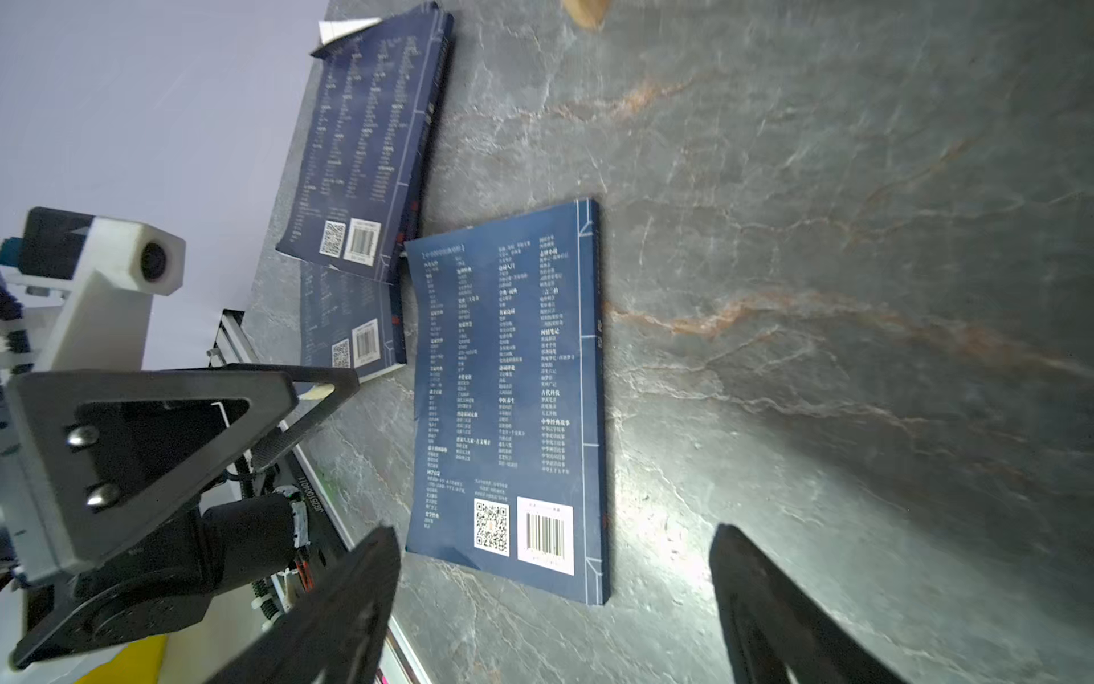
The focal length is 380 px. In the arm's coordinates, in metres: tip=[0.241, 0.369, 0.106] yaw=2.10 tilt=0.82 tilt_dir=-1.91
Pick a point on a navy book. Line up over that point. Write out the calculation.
Navy book: at (507, 514)
Spot straight below the gripper: (670, 471)
Gap right in the picture ≈ -0.086 m
Gap up in the picture ≈ -0.028 m
Picture right, in the arm's axes = (cos(yaw), sin(yaw)) = (cos(2.10), sin(2.10)) = (-0.505, 0.863)
Picture up, in the arm's axes = (-sin(yaw), cos(yaw)) = (-0.863, -0.505)
Move = gap right × picture right + gap up × picture up = -0.086 × (-0.505, 0.863) + (-0.028) × (-0.863, -0.505) = (0.068, -0.060) m
Goal = tip + move = (0.241, 0.369) + (0.068, -0.060) = (0.309, 0.309) m
Distance to move = √(0.068² + (-0.060)²) = 0.091 m
Lined up already (within 0.02 m)? 0.091 ≥ 0.02, so no
